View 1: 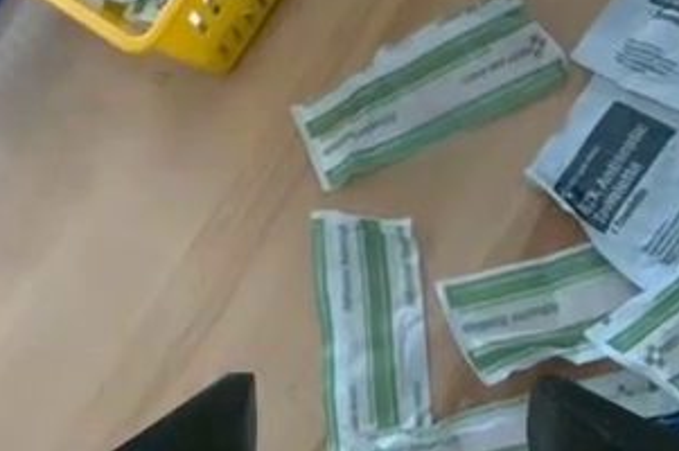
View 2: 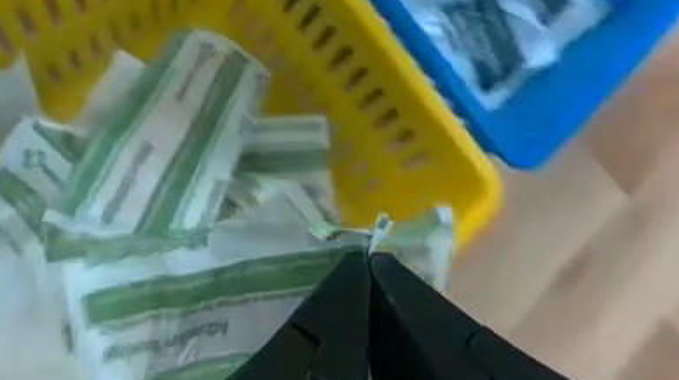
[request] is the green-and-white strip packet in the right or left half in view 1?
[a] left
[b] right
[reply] b
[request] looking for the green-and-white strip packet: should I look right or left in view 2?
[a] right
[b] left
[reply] b
